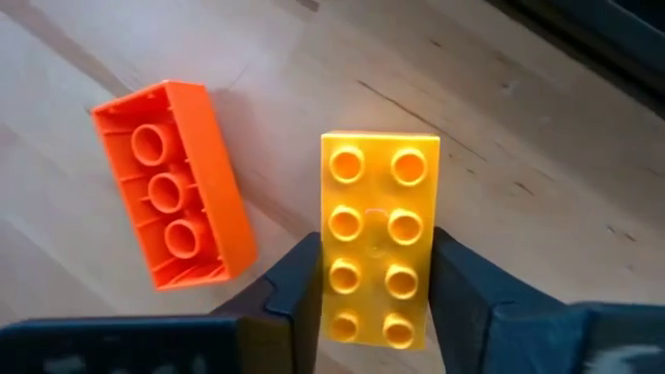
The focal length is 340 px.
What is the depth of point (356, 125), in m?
0.108
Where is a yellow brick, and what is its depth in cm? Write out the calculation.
Position in the image: (378, 238)
Edge pixels: (375, 345), (380, 133)
Size in the image = √((380 − 375)² + (345 − 133)²) = 212 px
True size ≈ 5.9 cm
Distance from the camera = focal length × true size / size in the image = 340 × 5.9 / 212 = 9.5 cm
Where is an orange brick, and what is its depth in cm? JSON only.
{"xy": [174, 182], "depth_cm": 10.1}
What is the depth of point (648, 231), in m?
0.094
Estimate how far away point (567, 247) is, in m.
0.100
